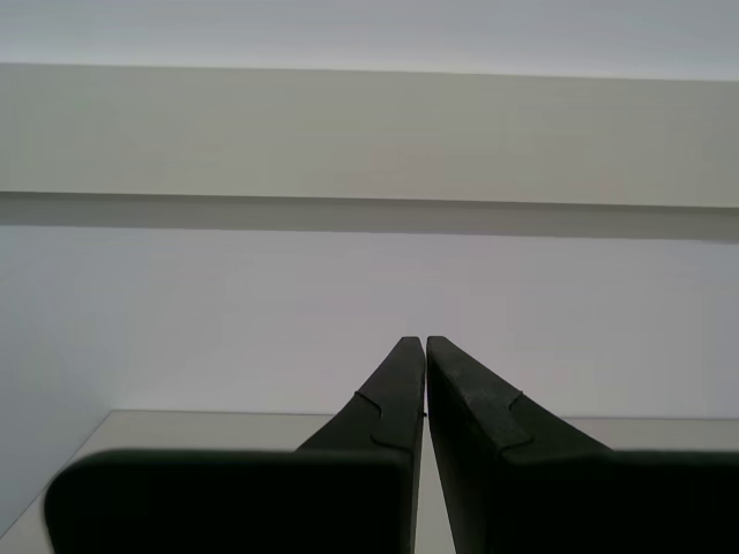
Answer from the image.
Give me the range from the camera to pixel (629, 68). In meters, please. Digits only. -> 0.444
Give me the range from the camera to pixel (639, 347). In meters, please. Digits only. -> 0.572
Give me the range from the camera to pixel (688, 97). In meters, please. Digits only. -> 0.414
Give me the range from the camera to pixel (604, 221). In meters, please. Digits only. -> 0.508
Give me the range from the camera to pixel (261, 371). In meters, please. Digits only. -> 0.561
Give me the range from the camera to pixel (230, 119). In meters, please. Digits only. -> 0.405
